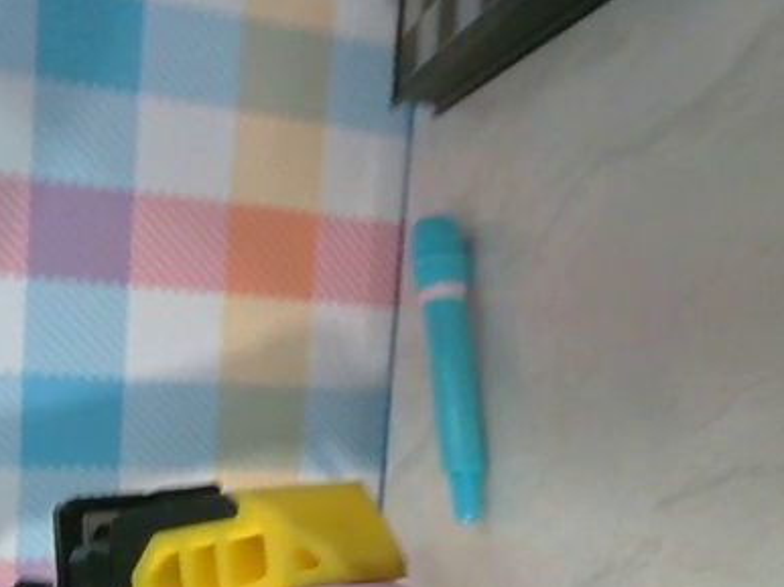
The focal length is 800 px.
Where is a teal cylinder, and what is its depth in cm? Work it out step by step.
Pixel: (451, 368)
Edges: (438, 215), (464, 523)
Size in pixels = √((464 − 438)² + (523 − 215)²) = 309 px
True size ≈ 23.4 cm
Distance = focal length × true size / size in pixels = 800 × 23.4 / 309 = 60.6 cm
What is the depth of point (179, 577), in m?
0.182
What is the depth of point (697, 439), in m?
0.373
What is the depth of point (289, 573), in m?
0.161
